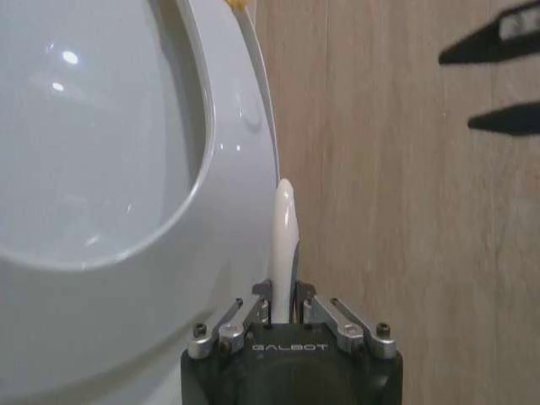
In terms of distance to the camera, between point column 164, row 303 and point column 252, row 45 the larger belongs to point column 252, row 45.
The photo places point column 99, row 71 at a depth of 258 millimetres.
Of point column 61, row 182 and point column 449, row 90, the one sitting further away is point column 449, row 90.
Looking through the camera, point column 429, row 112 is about 499 millimetres away.
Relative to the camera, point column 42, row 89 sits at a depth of 225 millimetres.
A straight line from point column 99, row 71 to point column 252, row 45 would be 173 millimetres long.
